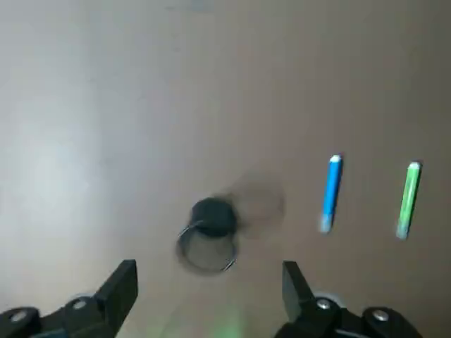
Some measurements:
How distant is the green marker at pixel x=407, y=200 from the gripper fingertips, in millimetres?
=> About 406 millimetres straight-line.
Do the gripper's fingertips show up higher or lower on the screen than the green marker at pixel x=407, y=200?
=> In the picture, the gripper's fingertips appear lower than the green marker at pixel x=407, y=200.
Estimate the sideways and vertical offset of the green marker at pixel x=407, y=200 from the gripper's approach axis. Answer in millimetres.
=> Go 297 millimetres to the right and 26 millimetres down.
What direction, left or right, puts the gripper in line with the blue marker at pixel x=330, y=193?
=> It's right for the blue marker at pixel x=330, y=193.
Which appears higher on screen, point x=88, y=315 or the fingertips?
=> In the photo, the fingertips appear higher than point x=88, y=315.
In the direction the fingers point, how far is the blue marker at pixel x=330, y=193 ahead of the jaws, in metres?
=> Still 0.281 metres.
